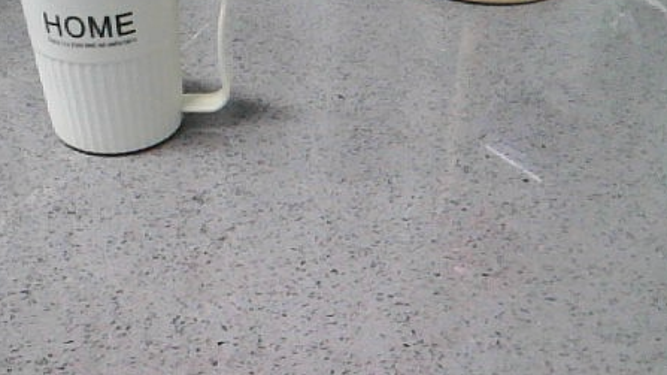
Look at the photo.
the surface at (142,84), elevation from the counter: 1.7 in.
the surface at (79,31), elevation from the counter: 2.9 in.
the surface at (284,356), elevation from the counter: 0.0 in.
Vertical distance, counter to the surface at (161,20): 2.8 in.
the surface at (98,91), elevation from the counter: 1.7 in.
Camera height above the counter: 8.3 in.
